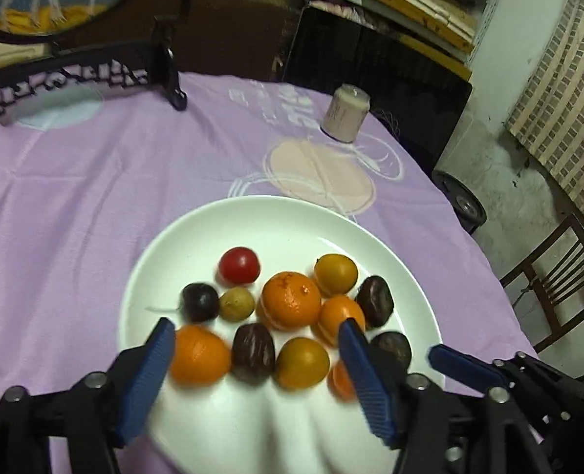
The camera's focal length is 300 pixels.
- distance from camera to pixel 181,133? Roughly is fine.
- 37 cm
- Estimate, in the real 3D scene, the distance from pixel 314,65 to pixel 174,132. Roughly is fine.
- 87 cm
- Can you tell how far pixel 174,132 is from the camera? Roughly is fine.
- 37 cm
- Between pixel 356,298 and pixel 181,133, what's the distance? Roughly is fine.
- 31 cm
